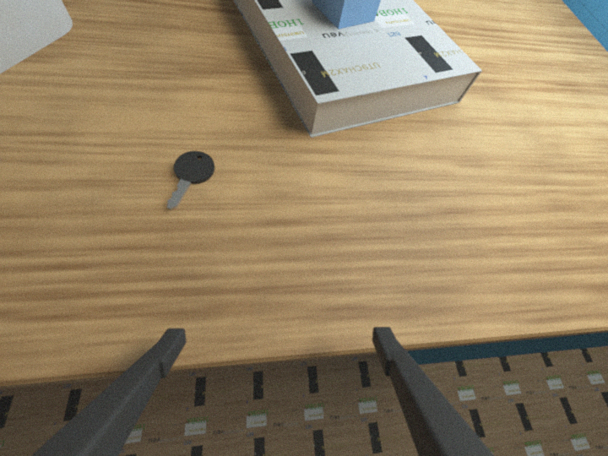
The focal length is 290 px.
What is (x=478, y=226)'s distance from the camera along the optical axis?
217 millimetres

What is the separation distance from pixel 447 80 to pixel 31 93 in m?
0.326

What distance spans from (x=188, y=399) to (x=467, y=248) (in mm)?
912

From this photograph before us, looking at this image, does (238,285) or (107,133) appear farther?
(107,133)

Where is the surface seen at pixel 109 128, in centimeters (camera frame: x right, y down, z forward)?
(-14.2, -7.2, 21.4)

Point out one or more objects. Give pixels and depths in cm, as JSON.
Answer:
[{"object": "key", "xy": [190, 174], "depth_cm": 20.1}, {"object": "book", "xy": [358, 62], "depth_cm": 23.4}]

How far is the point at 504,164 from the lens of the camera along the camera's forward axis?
0.251 m

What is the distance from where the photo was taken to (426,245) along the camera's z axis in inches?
8.03

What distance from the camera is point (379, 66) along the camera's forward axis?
0.236m

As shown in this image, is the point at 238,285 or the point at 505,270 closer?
the point at 238,285

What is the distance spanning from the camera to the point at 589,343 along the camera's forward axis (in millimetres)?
395

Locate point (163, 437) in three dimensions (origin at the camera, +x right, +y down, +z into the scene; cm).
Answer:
(-38.1, 56.6, 79.7)

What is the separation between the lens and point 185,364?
0.152 m

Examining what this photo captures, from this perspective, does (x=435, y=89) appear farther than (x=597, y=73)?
No

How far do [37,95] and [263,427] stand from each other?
0.912 metres

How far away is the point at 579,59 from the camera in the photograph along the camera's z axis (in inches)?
13.79

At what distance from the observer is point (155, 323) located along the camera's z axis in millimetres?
159

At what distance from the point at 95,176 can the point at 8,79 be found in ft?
0.390
